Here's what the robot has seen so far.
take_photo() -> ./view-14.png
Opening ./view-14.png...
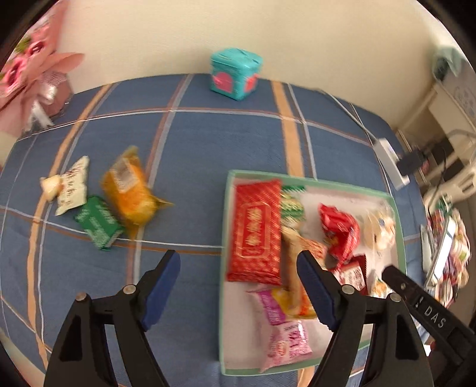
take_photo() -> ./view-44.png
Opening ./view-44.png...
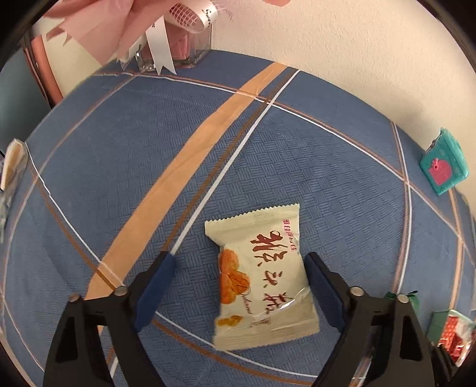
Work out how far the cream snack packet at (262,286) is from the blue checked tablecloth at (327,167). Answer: Approximately 120 millimeters
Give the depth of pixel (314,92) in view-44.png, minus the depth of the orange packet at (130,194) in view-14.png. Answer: 35 millimeters
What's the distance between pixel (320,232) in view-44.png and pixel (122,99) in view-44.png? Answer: Approximately 282 millimeters
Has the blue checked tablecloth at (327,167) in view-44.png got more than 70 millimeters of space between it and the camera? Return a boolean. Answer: True
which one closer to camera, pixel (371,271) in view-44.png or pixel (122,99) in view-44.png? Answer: Pixel (371,271) in view-44.png
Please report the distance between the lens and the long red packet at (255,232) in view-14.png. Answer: Approximately 190 millimeters
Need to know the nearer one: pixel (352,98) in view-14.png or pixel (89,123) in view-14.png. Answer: Pixel (89,123) in view-14.png
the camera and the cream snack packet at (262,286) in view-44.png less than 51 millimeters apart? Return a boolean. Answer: False
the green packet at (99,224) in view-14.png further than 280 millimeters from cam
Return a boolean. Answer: False
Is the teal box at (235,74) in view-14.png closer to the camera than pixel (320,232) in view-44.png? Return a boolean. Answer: False
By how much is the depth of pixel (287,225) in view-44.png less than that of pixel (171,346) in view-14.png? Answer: 37 millimeters
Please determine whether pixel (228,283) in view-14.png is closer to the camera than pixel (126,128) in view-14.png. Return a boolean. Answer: True
